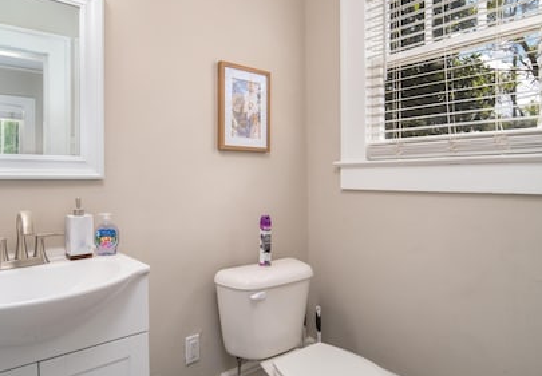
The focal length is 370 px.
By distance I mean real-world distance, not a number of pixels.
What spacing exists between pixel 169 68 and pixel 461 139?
120 centimetres

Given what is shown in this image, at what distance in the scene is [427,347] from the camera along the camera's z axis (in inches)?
63.2

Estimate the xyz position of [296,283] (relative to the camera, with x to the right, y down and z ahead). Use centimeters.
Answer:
(11, 41, 164)

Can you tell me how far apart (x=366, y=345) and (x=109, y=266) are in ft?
4.14

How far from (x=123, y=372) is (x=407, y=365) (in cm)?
120

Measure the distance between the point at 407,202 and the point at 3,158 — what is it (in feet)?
5.01

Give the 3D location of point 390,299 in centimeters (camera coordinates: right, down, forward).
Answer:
(53, 50, 171)

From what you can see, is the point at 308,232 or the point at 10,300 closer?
the point at 10,300

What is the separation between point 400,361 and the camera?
66.7 inches

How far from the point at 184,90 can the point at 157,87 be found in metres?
0.12

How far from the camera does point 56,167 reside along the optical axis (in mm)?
1229

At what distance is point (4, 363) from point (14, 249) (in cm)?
41

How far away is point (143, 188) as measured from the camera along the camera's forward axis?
4.73ft

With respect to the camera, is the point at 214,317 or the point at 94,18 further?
the point at 214,317

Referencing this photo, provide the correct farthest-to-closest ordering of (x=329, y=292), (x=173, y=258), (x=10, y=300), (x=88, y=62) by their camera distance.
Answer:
(x=329, y=292), (x=173, y=258), (x=88, y=62), (x=10, y=300)

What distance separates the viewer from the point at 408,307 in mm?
1651

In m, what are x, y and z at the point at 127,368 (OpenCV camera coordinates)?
(-0.42, 0.52, 1.08)

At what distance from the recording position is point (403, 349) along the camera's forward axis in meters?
1.68

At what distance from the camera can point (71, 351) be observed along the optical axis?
97cm

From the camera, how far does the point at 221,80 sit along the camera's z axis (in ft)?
5.41

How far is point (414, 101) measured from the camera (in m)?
1.64

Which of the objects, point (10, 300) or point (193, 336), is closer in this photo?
point (10, 300)

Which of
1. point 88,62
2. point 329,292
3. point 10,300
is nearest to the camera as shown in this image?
point 10,300
